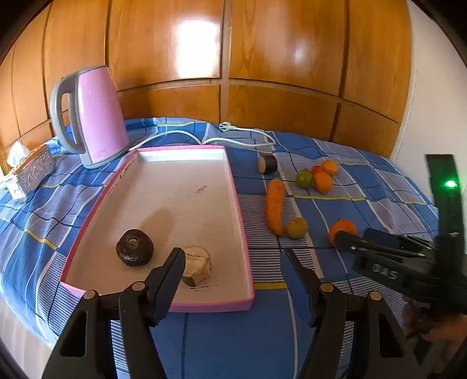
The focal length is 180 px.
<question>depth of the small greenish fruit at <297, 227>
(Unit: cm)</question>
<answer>It's about 20.4 cm away.</answer>
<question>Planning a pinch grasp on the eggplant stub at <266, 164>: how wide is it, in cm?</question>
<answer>Around 3.7 cm across.</answer>
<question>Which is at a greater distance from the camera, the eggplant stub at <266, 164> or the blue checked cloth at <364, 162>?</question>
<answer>Farther: the blue checked cloth</answer>
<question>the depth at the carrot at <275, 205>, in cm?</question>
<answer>23.1 cm, roughly.</answer>
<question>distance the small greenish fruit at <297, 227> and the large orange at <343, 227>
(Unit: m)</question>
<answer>They're about 0.059 m apart.</answer>
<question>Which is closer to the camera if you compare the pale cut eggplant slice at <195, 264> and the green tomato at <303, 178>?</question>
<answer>Should be the pale cut eggplant slice.</answer>
